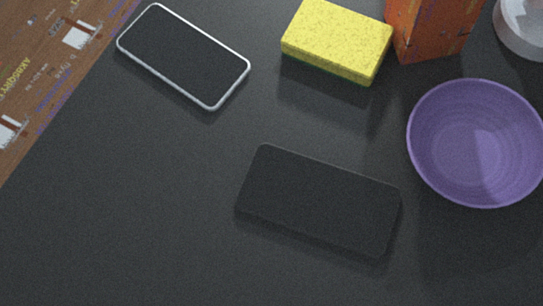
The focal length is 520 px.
1. Distance of the sponge @ (x=337, y=41) from the lens?
1) 12 in 2) 7 in 3) 41 in 4) 22 in
4
2. Is pixel (x=392, y=227) set back farther from the camera than the phone @ (x=184, y=56)?
1) Yes 2) No
2
3. Pixel (x=392, y=227) to the sponge @ (x=337, y=41), how far?
1) 8 in 2) 5 in
1
4. At what distance from the camera does pixel (x=189, y=40) appear?
1) 101 in 2) 24 in 3) 49 in
2
5. Please tell me the depth of the bowl @ (x=478, y=142) as seen from the camera.
1) 21 in 2) 4 in 3) 7 in 4) 12 in
1
6. From where this photo was taken, how far away is pixel (x=434, y=105)?
1) 21 in 2) 40 in
1
7. How far apart, point to point, are the phone @ (x=184, y=56) and the bowl @ (x=478, y=142)?
1) 13 in 2) 27 in
1
